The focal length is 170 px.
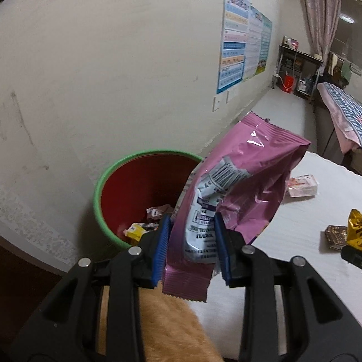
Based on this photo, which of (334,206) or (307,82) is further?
(307,82)

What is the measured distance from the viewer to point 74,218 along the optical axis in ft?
1.374

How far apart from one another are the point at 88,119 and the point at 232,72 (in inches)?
32.98

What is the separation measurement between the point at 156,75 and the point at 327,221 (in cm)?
58.8

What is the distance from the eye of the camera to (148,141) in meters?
0.554

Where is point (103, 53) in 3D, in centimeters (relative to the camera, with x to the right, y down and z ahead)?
(-17.5, -26.9, 26.5)

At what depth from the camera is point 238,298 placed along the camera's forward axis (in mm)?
205

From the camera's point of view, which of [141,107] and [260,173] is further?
[141,107]

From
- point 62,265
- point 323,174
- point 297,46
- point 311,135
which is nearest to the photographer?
point 323,174

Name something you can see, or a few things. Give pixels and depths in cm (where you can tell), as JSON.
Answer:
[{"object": "crumpled pink snack bag", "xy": [238, 184], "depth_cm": 10.6}, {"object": "bed", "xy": [361, 122]}]

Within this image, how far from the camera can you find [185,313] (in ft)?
0.557

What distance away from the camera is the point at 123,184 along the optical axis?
0.377 meters

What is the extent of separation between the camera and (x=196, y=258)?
9.7 cm

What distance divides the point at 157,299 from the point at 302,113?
87.80 inches

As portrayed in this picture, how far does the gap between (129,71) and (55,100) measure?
197 mm

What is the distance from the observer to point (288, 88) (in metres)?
1.930

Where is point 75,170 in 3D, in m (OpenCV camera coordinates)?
(-0.262, -0.024, 0.369)

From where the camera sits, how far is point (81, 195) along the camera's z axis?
415mm
